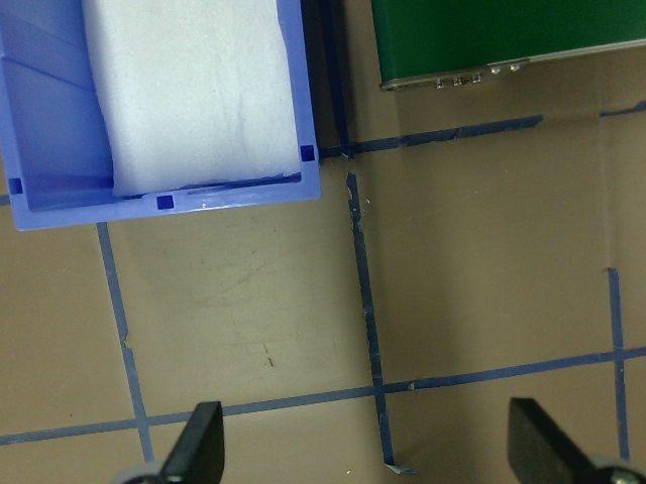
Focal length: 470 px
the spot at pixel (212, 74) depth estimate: 15.5 inches
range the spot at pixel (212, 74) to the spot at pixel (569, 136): 12.9 inches
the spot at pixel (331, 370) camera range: 18.3 inches
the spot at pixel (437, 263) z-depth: 17.7 inches
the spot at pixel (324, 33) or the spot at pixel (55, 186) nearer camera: the spot at pixel (55, 186)
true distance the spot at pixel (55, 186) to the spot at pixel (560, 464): 13.6 inches
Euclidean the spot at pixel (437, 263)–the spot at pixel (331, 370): 5.8 inches
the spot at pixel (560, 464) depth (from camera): 4.4 inches
